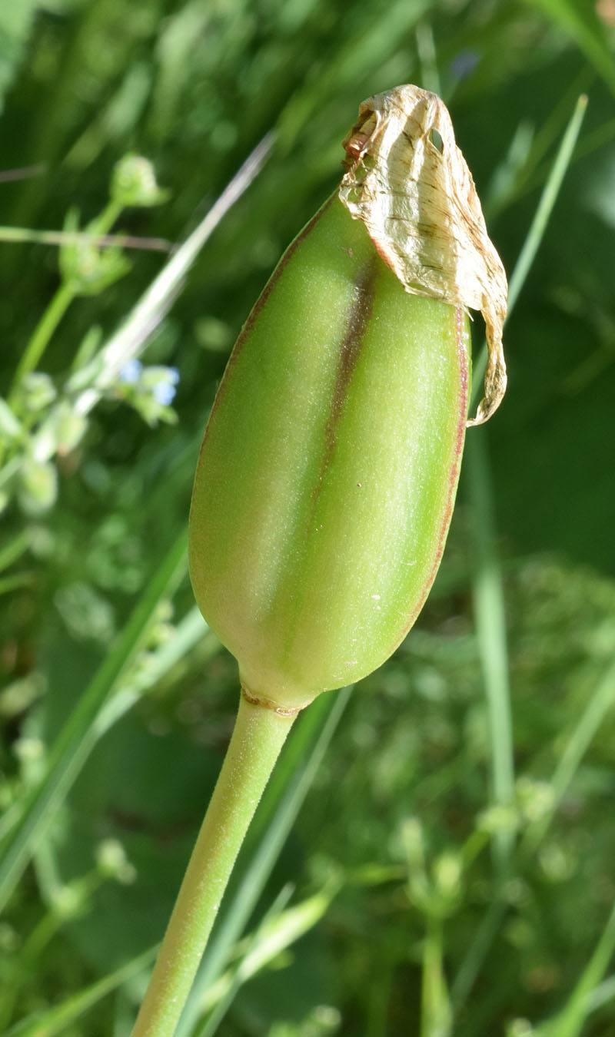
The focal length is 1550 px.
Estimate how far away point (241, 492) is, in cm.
10.8
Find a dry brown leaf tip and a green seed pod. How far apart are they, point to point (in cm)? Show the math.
Dry brown leaf tip: pixel (427, 215), depth: about 10.8 cm
Green seed pod: pixel (340, 429), depth: about 10.7 cm
Difference across the image: about 1.6 cm
Depth difference = 10.8 - 10.7 = 0.1 cm
Total distance = sqrt(difference across the image^2 + depth difference^2) = sqrt(1.6^2 + 0.1^2) = 1.6 cm
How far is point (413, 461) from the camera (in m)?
0.11
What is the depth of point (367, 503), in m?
0.11
